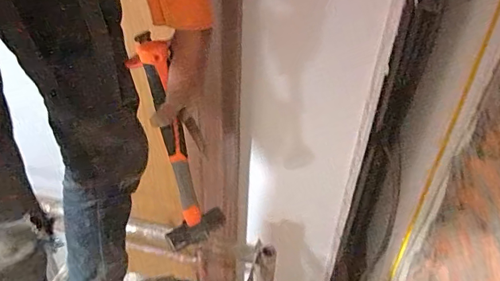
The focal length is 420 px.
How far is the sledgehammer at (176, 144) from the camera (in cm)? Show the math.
Opposite edges: (147, 30), (194, 244)
Real span parallel to the image plane ~ 33.3 cm
Span in the image = sqrt((194 - 147)**2 + (244 - 30)**2) = 219 px
Depth = focal length * real span / span in the image = 420 * 33.3 / 219 = 63.9 cm
